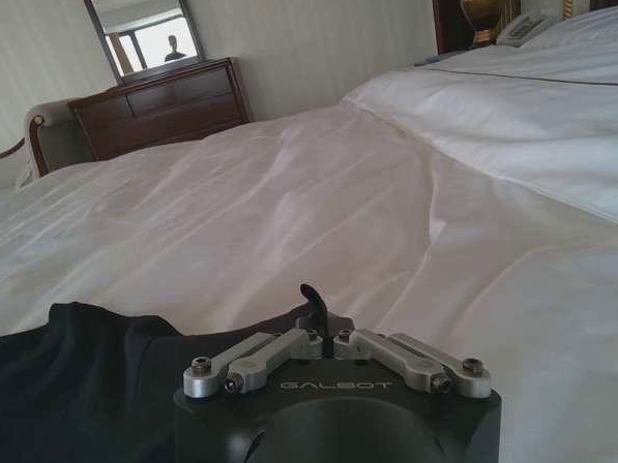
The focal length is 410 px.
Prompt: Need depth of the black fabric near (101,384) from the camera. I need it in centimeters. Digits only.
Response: 30.8

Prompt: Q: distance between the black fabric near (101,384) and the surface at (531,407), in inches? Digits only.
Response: 11.6

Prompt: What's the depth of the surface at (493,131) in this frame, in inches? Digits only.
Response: 22.4

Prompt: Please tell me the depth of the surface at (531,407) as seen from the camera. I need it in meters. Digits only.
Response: 0.211

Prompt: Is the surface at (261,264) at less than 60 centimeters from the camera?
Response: Yes

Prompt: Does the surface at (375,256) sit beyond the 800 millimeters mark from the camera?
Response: No

